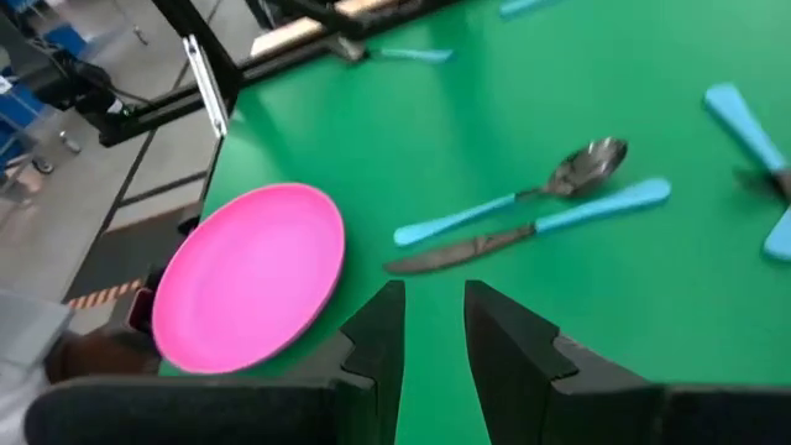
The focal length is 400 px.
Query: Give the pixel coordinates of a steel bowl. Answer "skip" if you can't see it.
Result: skip
Query: Can you see a spoon? (yes/no)
Result: yes
